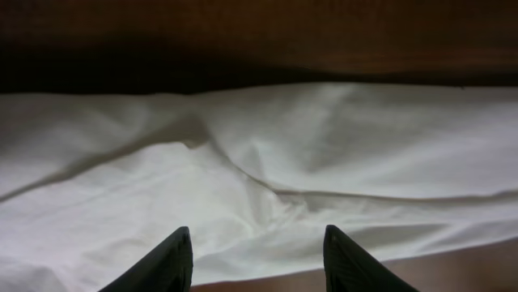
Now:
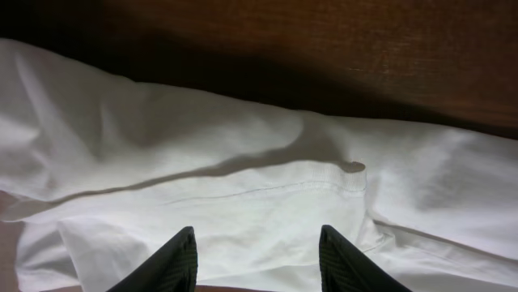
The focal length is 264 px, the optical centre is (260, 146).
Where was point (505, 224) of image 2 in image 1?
[407, 168]
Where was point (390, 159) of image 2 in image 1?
[276, 127]
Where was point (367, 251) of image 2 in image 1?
[282, 223]
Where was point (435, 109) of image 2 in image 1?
[311, 69]
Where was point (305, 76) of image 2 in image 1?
[164, 58]
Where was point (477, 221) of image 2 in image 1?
[381, 171]
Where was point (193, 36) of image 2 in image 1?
[21, 35]
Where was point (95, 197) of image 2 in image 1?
out of view
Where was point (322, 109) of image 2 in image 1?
[194, 89]
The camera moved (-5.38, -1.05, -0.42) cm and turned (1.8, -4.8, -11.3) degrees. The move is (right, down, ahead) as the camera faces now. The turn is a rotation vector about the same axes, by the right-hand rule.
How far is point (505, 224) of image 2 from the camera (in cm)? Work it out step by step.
Match in image 1: (407, 168)
Lens distortion: small
With the camera's turn undone = (407, 168) rotated by (-1.8, 4.8, 11.3) degrees = (430, 210)
Shift in x = 430 - 505 = -75 px
Pixels from centre = 430 - 260 = 170 px
Depth = (focal length × move right - pixels from centre × move ahead) / shift = (264 × (-5.38) - 170 × (-0.42)) / (-75) = (-1420.32 - (-71.4)) / (-75) = -1348.92 / (-75) = 18.0 cm
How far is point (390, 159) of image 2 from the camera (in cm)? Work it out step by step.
Match in image 1: (276, 127)
Lens distortion: small
With the camera's turn undone = (276, 127) rotated by (-1.8, 4.8, 11.3) degrees = (301, 141)
Shift in x = 301 - 390 = -89 px
Pixels from centre = 301 - 260 = 41 px
Depth = (focal length × move right - pixels from centre × move ahead) / shift = (264 × (-5.38) - 41 × (-0.42)) / (-89) = (-1420.32 - (-17.22)) / (-89) = -1403.1 / (-89) = 15.8 cm
